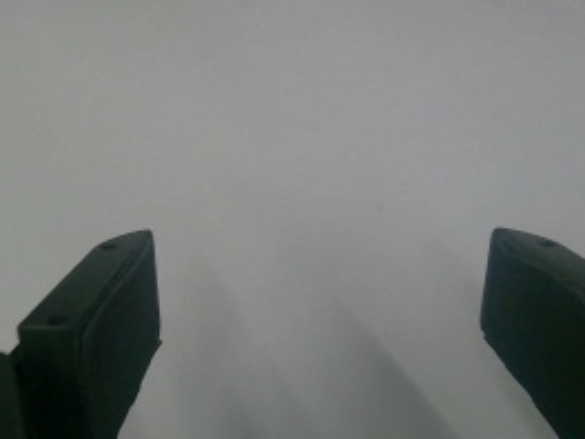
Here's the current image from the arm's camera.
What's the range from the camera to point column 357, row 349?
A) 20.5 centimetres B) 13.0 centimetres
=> B
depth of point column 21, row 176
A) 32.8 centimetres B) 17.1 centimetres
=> B
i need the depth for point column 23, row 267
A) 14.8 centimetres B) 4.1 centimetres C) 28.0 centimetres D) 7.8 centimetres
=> A
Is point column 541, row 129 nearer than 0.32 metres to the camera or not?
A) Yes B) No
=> A
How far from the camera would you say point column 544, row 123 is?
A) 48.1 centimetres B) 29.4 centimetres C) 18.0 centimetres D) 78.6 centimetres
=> C
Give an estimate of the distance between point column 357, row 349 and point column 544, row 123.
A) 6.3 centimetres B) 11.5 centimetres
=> B
